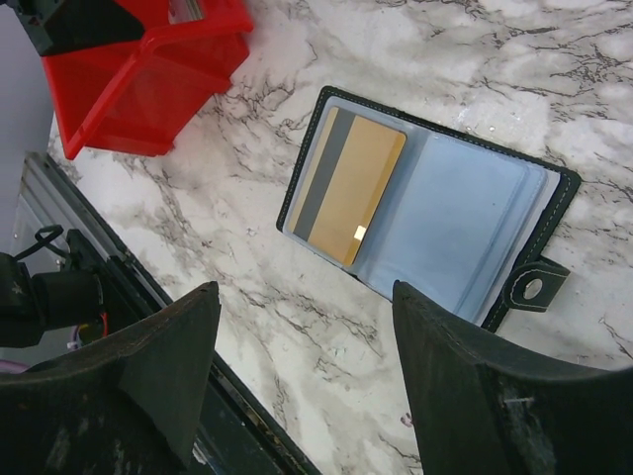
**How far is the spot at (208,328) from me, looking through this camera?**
Roughly 0.133 m

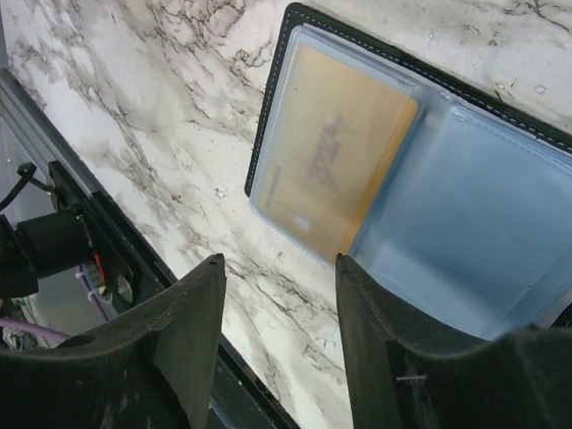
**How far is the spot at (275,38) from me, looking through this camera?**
Roughly 0.190 m

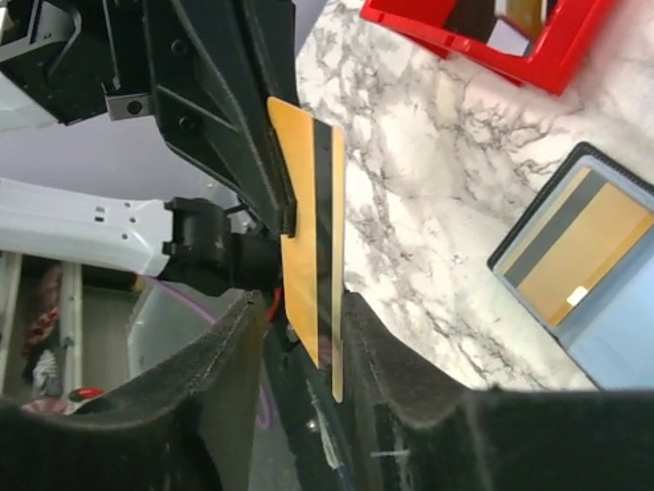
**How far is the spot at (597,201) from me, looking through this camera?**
Roughly 0.303 m

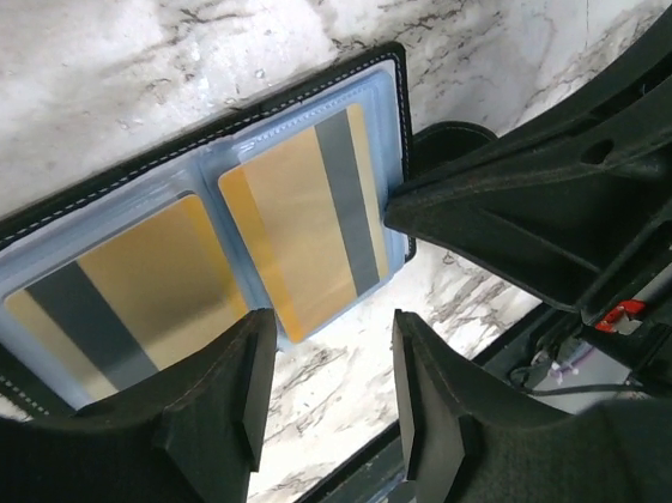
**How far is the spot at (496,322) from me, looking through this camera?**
Roughly 0.350 m

